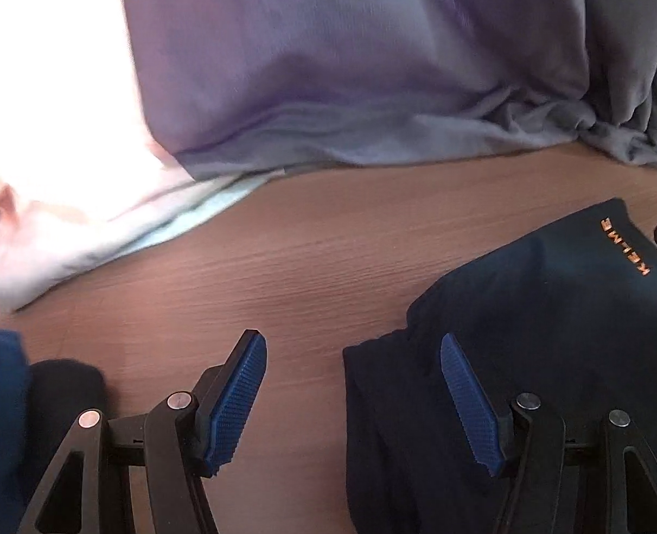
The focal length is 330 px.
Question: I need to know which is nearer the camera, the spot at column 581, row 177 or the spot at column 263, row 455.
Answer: spot at column 263, row 455

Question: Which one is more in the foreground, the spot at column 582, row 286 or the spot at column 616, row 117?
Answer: spot at column 582, row 286

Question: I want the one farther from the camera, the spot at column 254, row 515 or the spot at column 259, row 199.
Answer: spot at column 259, row 199

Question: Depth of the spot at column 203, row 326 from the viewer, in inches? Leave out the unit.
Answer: 9.1

